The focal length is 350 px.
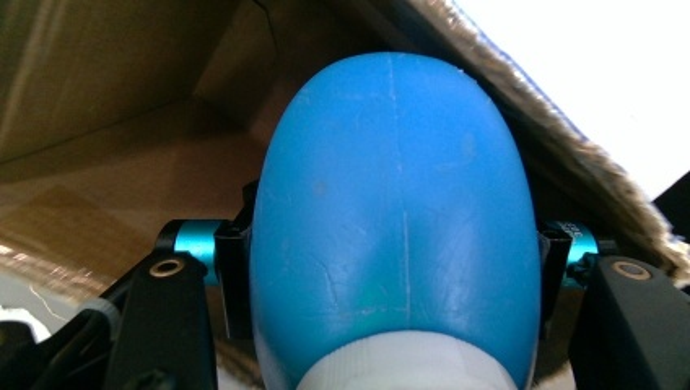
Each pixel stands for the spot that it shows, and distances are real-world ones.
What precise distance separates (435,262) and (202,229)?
53 mm

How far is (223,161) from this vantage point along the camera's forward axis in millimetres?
179

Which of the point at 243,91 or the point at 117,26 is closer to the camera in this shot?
the point at 117,26

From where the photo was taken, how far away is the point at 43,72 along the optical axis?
8.9cm

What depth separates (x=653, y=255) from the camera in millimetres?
71

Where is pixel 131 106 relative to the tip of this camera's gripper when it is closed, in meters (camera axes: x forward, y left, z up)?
(0.031, 0.098, 0.044)

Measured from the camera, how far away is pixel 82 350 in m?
0.061

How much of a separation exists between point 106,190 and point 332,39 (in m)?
0.150

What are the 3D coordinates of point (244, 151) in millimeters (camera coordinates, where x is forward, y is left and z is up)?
(205, 58, 25)

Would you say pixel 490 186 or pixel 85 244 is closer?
pixel 490 186

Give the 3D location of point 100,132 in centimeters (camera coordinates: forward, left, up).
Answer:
(13.0, 9.1, 2.3)

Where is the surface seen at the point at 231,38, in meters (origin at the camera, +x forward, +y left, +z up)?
(0.209, 0.067, 0.093)

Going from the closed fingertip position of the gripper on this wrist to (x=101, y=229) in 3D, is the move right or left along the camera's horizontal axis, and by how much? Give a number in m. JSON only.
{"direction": "left", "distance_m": 0.078}

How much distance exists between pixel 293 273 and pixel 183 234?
1.26 inches

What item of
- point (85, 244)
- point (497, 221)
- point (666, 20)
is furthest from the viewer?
point (666, 20)

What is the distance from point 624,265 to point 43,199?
0.139 m

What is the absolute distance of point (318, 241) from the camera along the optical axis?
0.211 ft

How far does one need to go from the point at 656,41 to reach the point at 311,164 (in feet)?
0.831

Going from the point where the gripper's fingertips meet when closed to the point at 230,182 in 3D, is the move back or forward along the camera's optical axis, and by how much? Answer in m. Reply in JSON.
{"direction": "forward", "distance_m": 0.056}

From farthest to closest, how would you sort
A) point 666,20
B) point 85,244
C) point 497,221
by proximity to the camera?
point 666,20, point 85,244, point 497,221

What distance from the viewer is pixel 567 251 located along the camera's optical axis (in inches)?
3.13

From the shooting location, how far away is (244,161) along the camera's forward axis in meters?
0.196

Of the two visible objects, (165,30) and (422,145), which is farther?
(165,30)

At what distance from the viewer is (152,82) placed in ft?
0.499

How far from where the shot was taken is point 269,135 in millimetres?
231

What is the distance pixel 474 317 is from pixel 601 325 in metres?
0.026

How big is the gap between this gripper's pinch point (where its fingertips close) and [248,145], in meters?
0.128
